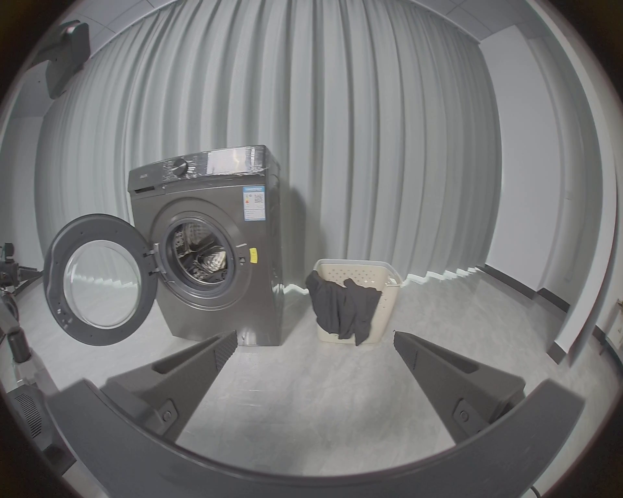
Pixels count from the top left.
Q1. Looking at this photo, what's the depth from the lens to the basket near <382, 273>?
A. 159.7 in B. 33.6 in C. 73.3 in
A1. B. 33.6 in

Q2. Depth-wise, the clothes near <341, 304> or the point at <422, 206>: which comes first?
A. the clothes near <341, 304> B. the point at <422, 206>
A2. A. the clothes near <341, 304>

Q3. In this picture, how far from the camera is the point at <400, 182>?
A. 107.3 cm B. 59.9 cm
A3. A. 107.3 cm

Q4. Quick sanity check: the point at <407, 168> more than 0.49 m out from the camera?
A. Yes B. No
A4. A. Yes

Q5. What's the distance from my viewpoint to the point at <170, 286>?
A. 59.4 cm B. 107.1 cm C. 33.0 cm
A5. A. 59.4 cm

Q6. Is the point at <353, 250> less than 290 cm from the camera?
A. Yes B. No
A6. A. Yes

